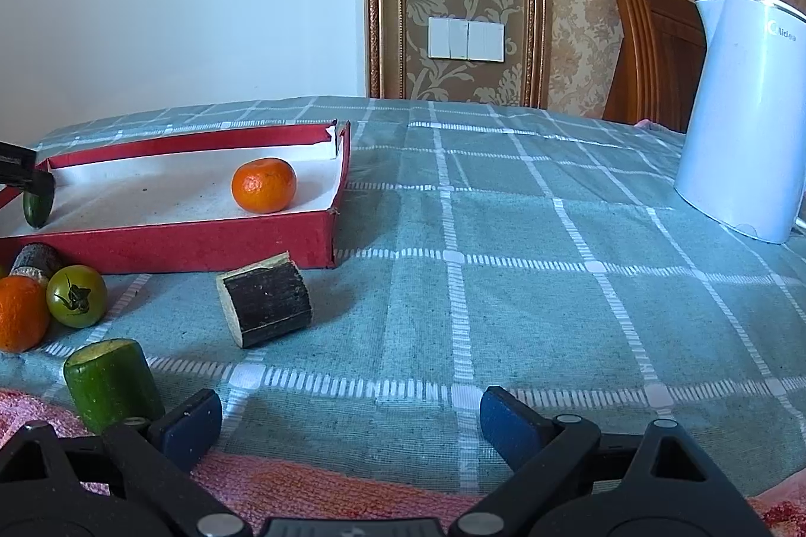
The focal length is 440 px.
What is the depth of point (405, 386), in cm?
16.9
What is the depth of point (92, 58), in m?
0.760
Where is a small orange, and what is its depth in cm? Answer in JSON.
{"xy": [265, 184], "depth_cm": 28.0}
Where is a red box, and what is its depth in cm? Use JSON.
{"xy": [100, 235], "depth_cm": 22.2}
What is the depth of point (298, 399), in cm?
16.4
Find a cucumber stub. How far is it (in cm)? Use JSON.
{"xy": [110, 382], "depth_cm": 13.2}
